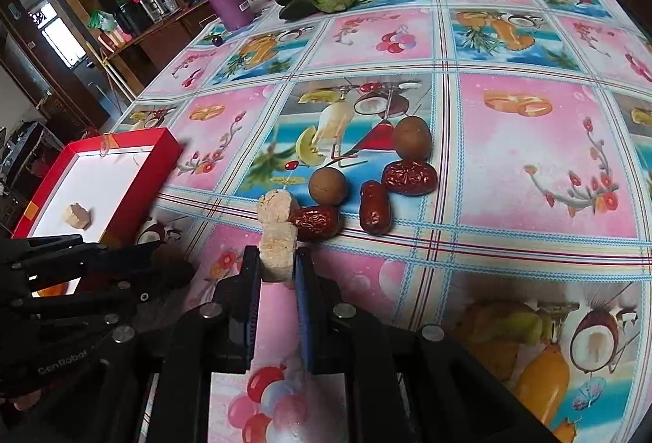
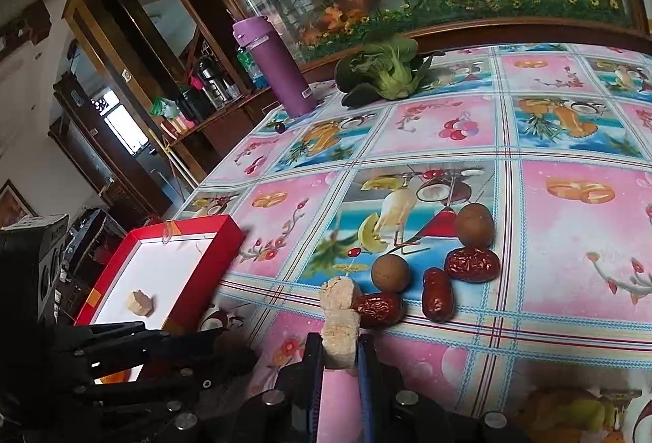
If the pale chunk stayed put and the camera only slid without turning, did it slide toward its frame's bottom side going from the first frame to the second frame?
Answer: no
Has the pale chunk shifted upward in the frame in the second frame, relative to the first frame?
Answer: no
